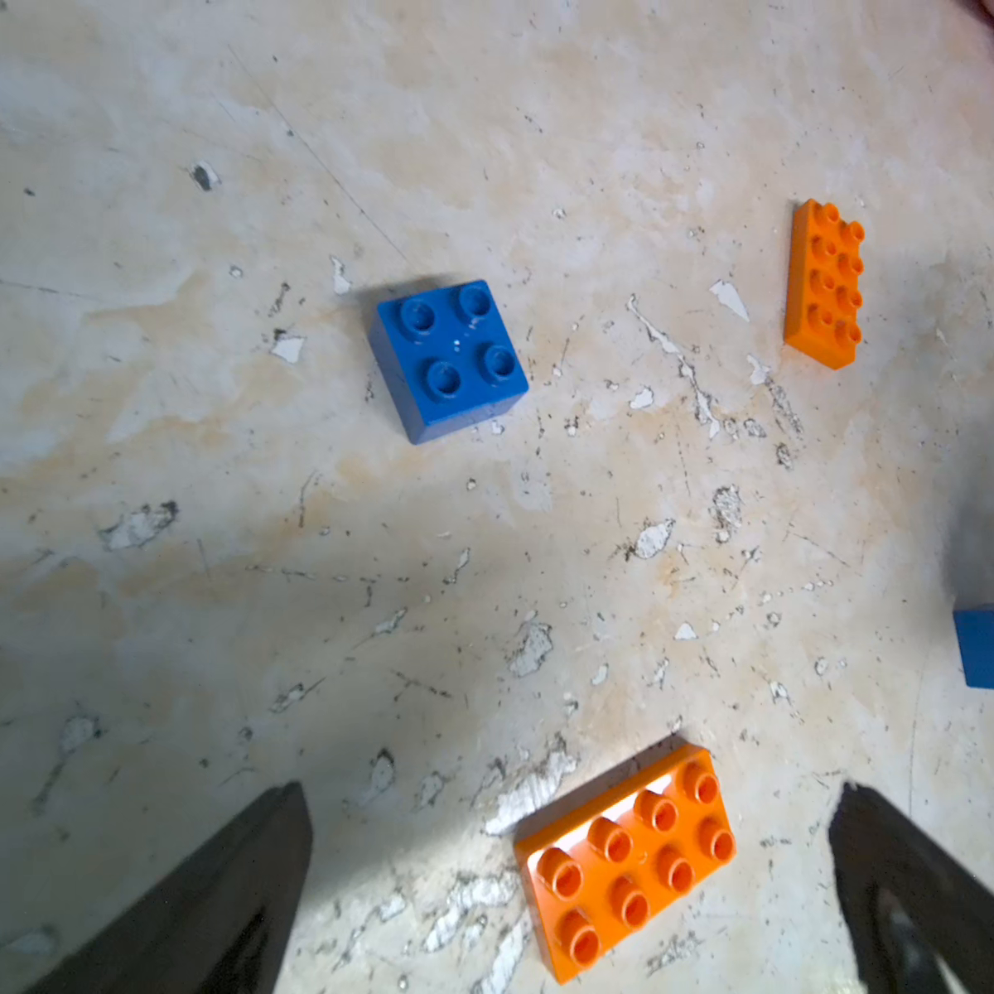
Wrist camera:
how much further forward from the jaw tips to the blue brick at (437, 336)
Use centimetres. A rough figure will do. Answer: 9 cm
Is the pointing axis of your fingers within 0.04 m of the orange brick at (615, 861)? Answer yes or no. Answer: no
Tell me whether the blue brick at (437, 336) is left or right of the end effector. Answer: left
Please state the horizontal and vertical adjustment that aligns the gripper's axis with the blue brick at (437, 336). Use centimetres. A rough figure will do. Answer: left: 4 cm, then up: 6 cm
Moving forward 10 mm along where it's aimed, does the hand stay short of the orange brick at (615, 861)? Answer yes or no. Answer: yes
